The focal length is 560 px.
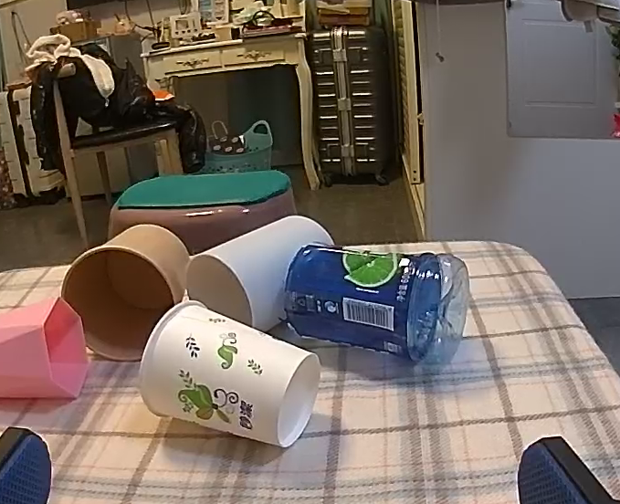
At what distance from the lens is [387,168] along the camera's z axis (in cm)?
257.3

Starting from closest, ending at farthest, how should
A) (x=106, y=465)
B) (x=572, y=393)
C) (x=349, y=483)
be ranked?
(x=349, y=483) < (x=106, y=465) < (x=572, y=393)

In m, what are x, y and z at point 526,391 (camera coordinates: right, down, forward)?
(0.134, 0.084, 0.321)

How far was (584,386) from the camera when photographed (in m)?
0.317

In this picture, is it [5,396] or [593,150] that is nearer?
[5,396]

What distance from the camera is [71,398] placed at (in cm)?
35.0

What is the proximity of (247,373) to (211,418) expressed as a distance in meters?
0.035

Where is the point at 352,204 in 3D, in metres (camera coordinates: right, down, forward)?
(0.174, -0.194, 2.325)

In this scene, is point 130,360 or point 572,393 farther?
point 130,360

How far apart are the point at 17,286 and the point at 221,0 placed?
2.404 metres

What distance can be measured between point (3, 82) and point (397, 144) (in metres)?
2.402

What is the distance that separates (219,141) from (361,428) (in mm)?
2011

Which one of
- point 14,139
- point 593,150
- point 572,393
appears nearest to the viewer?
point 572,393

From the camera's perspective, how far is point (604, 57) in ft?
4.326

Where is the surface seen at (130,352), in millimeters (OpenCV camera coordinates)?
(-133, 75, 400)

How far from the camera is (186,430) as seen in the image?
1.043ft

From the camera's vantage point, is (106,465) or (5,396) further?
(5,396)

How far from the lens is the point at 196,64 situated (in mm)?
2404

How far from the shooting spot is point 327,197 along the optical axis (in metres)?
2.444

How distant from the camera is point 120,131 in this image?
6.281 ft

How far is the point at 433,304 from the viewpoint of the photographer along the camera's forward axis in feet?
1.122

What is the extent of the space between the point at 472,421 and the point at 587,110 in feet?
4.349

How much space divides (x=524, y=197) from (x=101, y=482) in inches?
50.09
